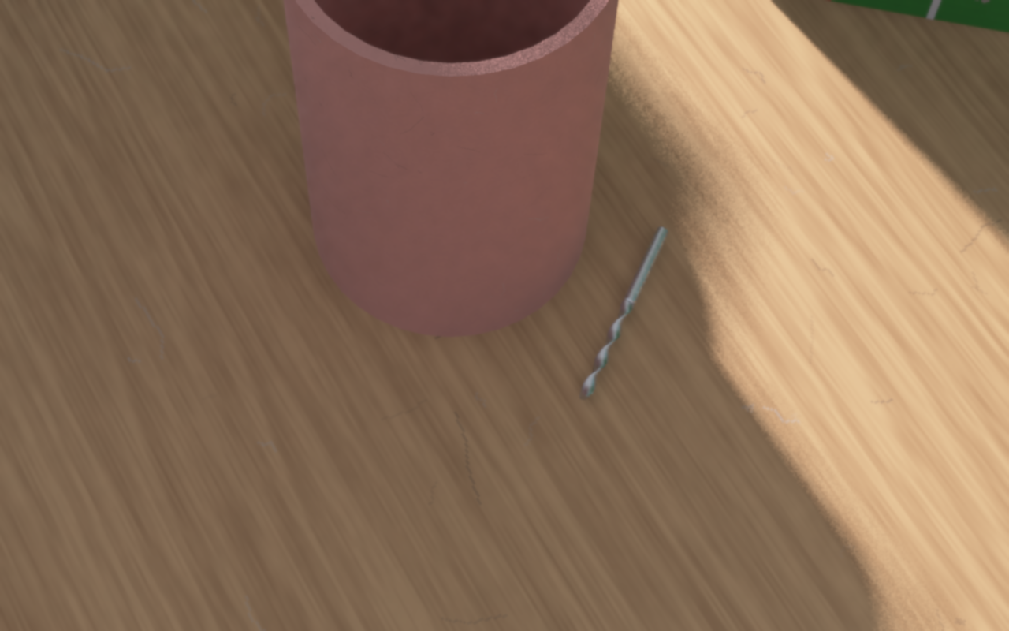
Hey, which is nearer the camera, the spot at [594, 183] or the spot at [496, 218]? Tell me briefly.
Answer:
The spot at [496, 218] is nearer the lens.
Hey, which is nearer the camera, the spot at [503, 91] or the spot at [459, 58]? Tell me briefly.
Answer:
The spot at [503, 91] is nearer the lens.
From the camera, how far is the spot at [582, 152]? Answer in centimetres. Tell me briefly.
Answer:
Around 36.5 centimeters.
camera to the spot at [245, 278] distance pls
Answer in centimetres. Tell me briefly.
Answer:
Close to 41.2 centimeters.
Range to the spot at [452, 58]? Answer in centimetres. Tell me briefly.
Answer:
Somewhere near 41.7 centimeters.
